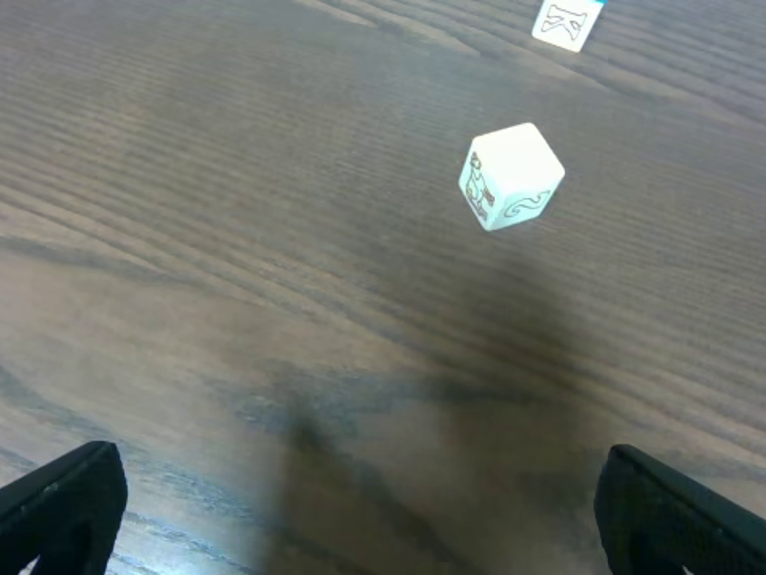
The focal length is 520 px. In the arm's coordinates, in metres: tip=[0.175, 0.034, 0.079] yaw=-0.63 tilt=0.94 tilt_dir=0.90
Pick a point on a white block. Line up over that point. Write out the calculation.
White block: pixel (514, 173)
Where the gripper would land: (337, 511)
Error right in the image ≈ 0.067 m
Error up in the image ≈ 0.123 m
Image right, in the arm's axes = (cos(yaw), sin(yaw)) = (cos(-0.63), sin(-0.63)) = (0.808, -0.589)
Image up, in the arm's axes = (-sin(yaw), cos(yaw)) = (0.589, 0.808)
Move = error right * image right + error up * image up = 0.067 * (0.808, -0.589) + 0.123 * (0.589, 0.808) = (0.127, 0.060) m
New position = tip + move = (0.175, 0.034) + (0.127, 0.060) = (0.302, 0.094) m
Distance to move = sqrt(0.127^2 + 0.060^2) = 0.140 m
Lined up before moving (within 0.02 m)? 0.140 >= 0.02, so no
